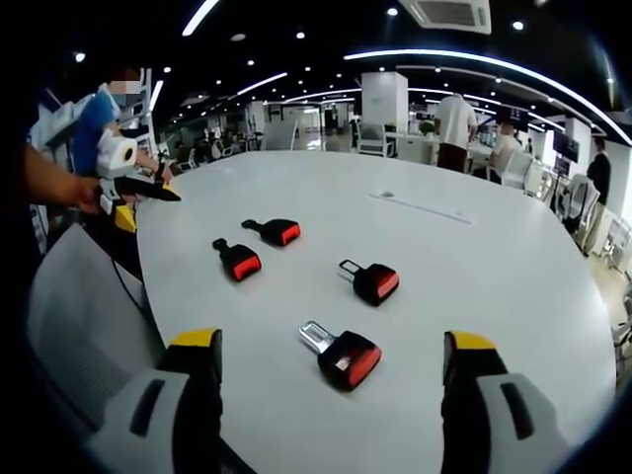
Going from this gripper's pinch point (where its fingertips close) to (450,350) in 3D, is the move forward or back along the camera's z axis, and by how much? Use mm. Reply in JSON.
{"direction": "back", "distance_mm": 45}

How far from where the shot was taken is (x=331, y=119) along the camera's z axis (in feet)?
18.326

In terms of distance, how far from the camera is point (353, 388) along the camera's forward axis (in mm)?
155

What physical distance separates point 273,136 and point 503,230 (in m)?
1.813

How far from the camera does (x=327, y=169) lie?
0.873 metres

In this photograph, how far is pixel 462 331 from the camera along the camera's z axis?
0.646ft

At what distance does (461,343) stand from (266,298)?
24.2cm

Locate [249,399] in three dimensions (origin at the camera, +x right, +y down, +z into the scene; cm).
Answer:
(-7.3, 15.6, 15.1)

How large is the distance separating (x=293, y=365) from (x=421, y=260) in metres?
0.253

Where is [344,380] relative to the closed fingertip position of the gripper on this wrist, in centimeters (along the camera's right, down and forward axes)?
(1.4, 6.2, 2.8)

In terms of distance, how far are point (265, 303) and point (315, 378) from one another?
12.4cm

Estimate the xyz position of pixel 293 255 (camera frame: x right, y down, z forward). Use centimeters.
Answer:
(-5.1, 2.4, 35.0)

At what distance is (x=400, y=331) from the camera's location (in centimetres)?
21.4

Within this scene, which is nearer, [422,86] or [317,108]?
[422,86]

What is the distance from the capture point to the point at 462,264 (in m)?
0.299

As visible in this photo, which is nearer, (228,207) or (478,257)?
(478,257)

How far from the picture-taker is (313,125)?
18.751 ft

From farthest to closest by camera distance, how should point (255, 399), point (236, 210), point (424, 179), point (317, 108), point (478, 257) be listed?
point (317, 108), point (424, 179), point (236, 210), point (478, 257), point (255, 399)

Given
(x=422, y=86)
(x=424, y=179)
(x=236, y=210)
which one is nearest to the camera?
(x=236, y=210)

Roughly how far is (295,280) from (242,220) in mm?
264

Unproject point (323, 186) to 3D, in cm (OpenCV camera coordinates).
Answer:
(-0.3, -17.9, 66.4)

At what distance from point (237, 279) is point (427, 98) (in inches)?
278.76

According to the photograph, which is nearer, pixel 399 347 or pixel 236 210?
pixel 399 347

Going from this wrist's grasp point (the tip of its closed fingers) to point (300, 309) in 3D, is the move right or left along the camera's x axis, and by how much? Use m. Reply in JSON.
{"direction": "left", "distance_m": 0.034}

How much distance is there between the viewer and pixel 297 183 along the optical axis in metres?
0.712

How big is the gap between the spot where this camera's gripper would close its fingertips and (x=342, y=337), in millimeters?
72

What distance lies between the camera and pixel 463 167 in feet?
6.754
